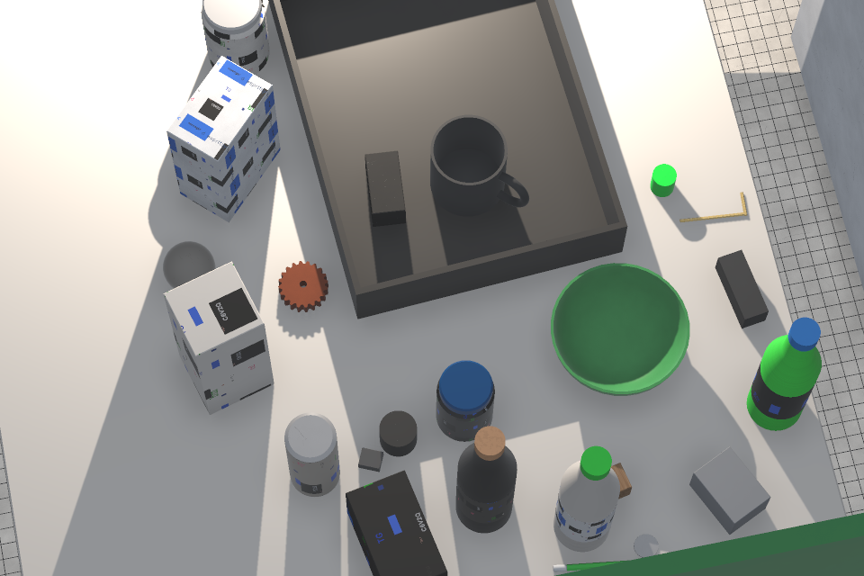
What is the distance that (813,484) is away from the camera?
2695mm

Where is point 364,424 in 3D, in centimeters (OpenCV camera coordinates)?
(-7.3, 14.6, 271.6)

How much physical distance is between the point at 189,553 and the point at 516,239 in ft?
1.623

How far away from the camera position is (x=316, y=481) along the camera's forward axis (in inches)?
103.57

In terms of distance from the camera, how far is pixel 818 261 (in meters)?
3.793

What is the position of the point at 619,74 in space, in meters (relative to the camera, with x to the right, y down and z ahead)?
(0.211, -0.241, 2.864)

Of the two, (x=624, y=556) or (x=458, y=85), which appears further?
(x=458, y=85)

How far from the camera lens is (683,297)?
2769 millimetres

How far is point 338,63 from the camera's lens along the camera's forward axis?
2.863 metres

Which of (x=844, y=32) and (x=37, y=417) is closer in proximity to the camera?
(x=37, y=417)

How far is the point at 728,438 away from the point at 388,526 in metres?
0.388

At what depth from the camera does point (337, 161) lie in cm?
282.0

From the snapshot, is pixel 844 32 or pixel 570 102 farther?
pixel 844 32

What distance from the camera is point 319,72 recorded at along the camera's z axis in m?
2.859

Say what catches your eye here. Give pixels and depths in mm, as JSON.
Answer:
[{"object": "bowl", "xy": [620, 328], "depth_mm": 2752}, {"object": "block", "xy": [742, 289], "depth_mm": 2741}]

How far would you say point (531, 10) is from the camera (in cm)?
288.8

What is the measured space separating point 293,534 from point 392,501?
130 millimetres

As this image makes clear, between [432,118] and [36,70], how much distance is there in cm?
44.9
